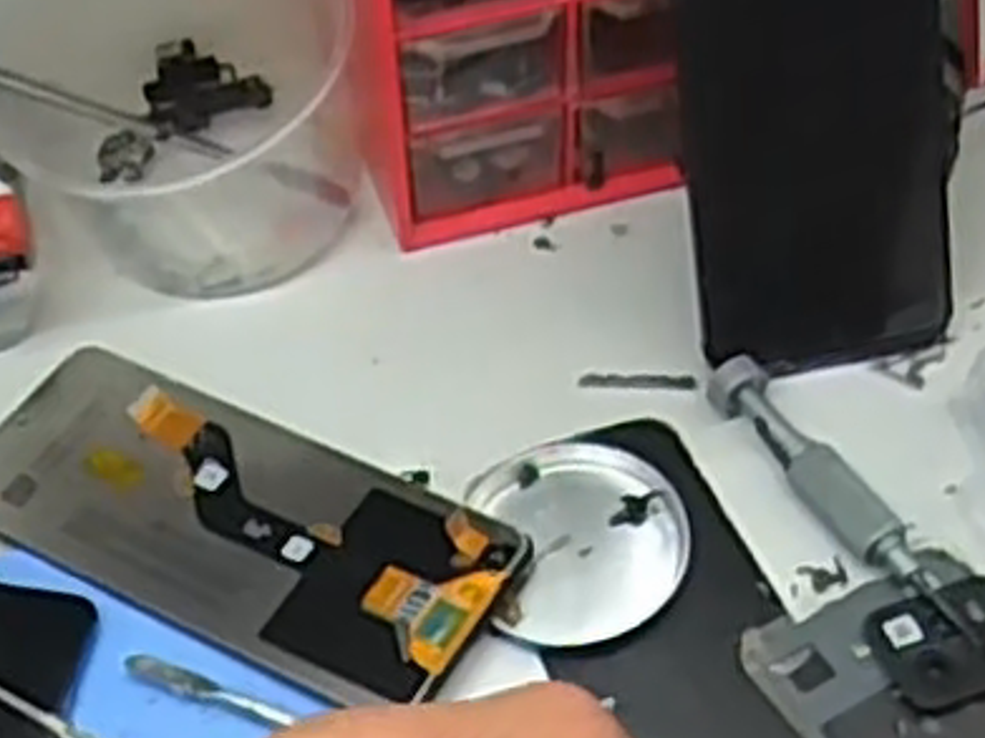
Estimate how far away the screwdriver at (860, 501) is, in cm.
45.4
